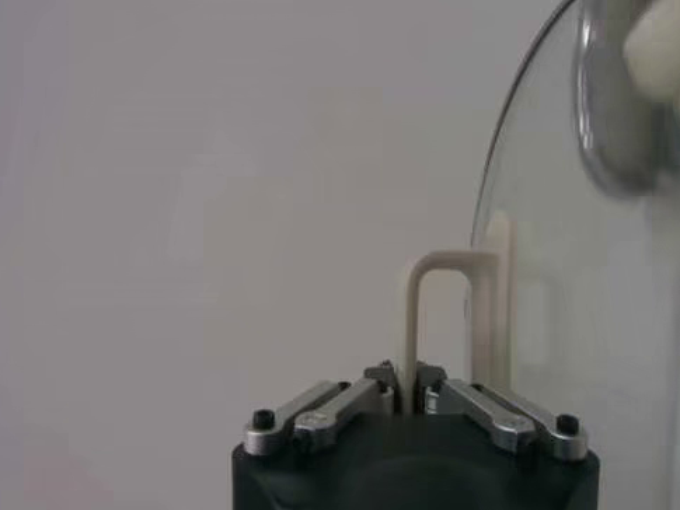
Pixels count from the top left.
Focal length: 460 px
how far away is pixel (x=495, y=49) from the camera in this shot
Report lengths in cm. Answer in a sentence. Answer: Seen from the camera, pixel (x=495, y=49) lies at a depth of 54.5cm.
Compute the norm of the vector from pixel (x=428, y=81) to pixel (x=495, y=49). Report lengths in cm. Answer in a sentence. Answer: A straight line from pixel (x=428, y=81) to pixel (x=495, y=49) would be 8.9cm long.
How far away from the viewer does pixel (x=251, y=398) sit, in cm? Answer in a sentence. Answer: The distance between the lens and pixel (x=251, y=398) is 59.0cm.
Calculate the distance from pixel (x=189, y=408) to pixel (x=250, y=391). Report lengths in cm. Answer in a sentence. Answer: From pixel (x=189, y=408) to pixel (x=250, y=391) it is 8.1cm.
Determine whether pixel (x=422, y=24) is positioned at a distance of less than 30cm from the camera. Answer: no
